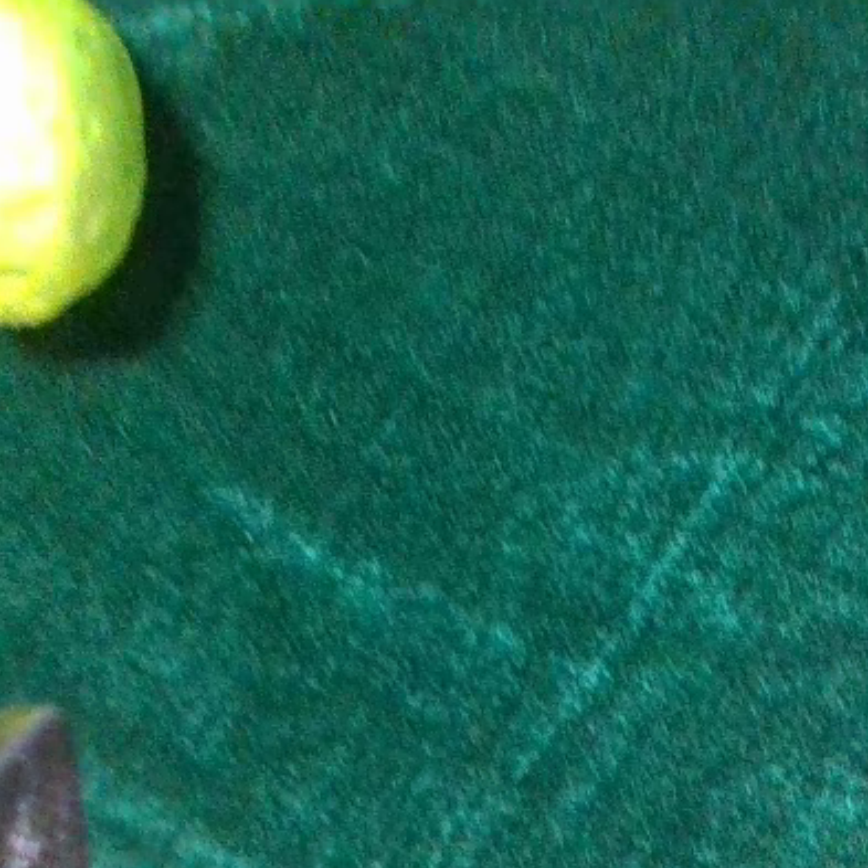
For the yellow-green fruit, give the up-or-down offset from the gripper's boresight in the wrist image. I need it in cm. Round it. up by 3
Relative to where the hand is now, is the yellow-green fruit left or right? left
